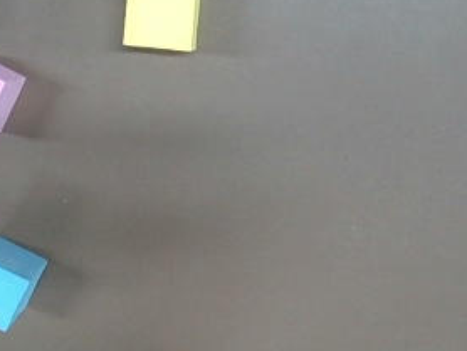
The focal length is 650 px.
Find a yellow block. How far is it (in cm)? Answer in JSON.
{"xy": [160, 7], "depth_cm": 57.7}
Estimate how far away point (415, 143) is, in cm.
65.1
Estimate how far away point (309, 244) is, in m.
0.672
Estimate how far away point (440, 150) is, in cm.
65.1
